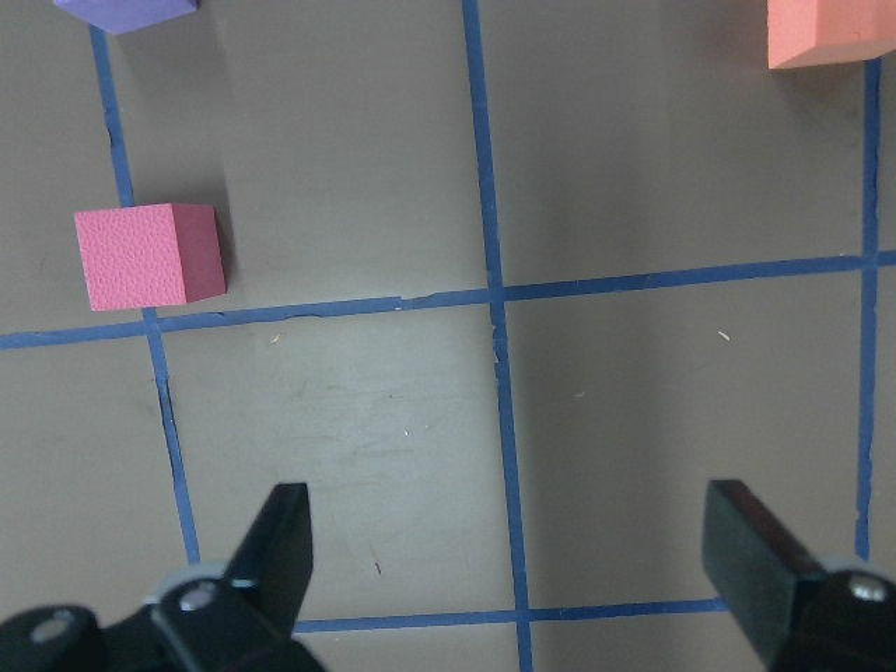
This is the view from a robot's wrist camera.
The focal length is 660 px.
Turn this photo upside down. Is the orange block near (809, 31) then to the left or right of the gripper?
Left
Looking at this photo's reflection in a mirror, which side of the picture is the orange block near (809, 31) on, right or left?
Left
Which direction, left or right, would you tug the pinkish red block near (147, 255) to get it nearer the middle of the image?
Right
With respect to the pinkish red block near (147, 255), does a rightward slide of the gripper in the camera image move it toward it or away from it?
Away from it
